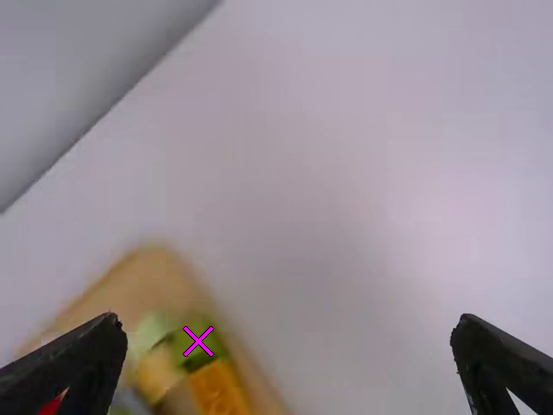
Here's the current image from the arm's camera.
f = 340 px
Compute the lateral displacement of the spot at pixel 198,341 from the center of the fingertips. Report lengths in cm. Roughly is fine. Left by 7 centimeters
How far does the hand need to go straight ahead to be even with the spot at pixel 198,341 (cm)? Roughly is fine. 12 centimeters
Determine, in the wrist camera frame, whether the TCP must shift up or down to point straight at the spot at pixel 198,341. Down
